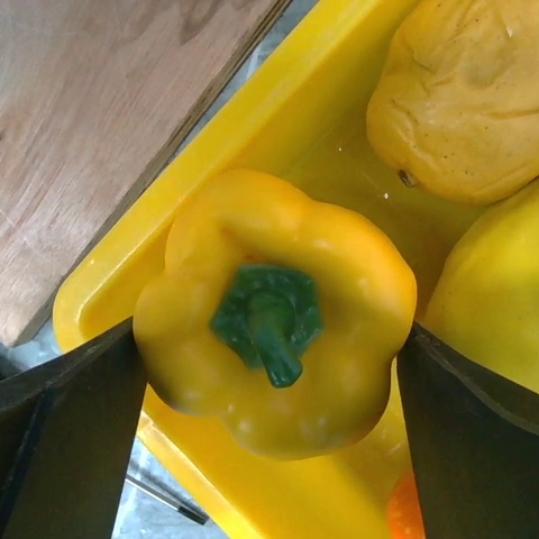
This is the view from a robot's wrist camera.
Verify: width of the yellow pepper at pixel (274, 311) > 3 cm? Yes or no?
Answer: Yes.
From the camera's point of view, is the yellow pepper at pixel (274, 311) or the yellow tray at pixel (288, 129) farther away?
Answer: yellow tray
